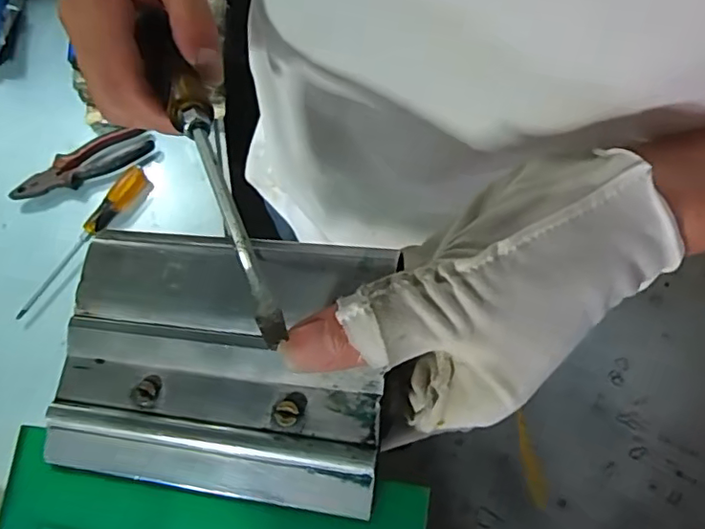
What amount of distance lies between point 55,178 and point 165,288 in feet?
2.073

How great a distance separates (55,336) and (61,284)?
0.226 feet

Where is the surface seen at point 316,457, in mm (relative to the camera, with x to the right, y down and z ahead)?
(-12, 63, 180)

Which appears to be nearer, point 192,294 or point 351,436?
point 351,436

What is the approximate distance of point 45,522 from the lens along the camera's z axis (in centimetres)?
19.6

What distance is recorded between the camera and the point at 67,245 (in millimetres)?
718

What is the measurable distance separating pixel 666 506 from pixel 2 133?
66.41 inches

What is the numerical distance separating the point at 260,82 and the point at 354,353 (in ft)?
0.901

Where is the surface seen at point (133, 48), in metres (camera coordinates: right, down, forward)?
(-0.108, -0.106, 0.270)

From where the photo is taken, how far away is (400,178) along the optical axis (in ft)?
0.972

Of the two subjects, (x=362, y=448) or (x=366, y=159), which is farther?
(x=366, y=159)

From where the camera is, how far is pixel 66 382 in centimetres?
20.4

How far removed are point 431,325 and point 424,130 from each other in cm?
12.5

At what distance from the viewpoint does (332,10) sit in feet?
0.885

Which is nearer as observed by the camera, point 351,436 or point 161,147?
point 351,436

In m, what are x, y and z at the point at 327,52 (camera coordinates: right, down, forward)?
(-0.013, -0.109, 0.285)

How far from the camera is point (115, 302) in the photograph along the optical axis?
206 millimetres

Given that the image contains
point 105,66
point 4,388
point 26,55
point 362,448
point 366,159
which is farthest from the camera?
point 26,55

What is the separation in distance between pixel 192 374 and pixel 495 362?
105 mm

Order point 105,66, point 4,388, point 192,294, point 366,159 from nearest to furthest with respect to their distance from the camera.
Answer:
point 192,294, point 105,66, point 366,159, point 4,388

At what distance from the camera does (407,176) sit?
0.290 meters

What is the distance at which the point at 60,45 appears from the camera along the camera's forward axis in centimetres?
83.5

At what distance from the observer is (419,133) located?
0.874ft
